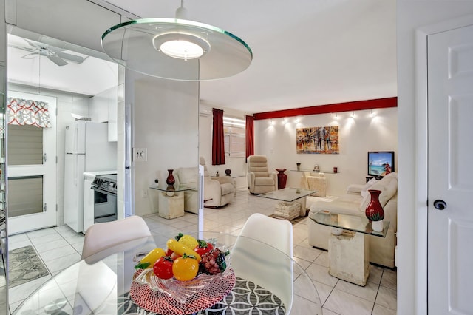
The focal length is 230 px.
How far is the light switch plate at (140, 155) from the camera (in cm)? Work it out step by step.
Endpoints: (133, 154), (147, 154)
True size ≈ 13.6 cm
Apparent size = 147 − 133 = 14 px
Distance = focal length × true size / apparent size = 230 × 13.6 / 14 = 223.4 cm
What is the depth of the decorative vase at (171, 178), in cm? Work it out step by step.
Endpoints: (170, 169), (170, 185)
True size ≈ 18.4 cm
Apparent size = 185 − 169 = 16 px
Distance = focal length × true size / apparent size = 230 × 18.4 / 16 = 264.5 cm
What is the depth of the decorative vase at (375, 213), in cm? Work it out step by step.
Endpoints: (374, 189), (374, 231)
True size ≈ 38.8 cm
Apparent size = 231 − 189 = 42 px
Distance = focal length × true size / apparent size = 230 × 38.8 / 42 = 212.5 cm
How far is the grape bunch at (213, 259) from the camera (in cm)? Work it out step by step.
Endpoints: (199, 262), (226, 262)
True size ≈ 11.5 cm
Apparent size = 226 − 199 = 27 px
Distance = focal length × true size / apparent size = 230 × 11.5 / 27 = 98.0 cm
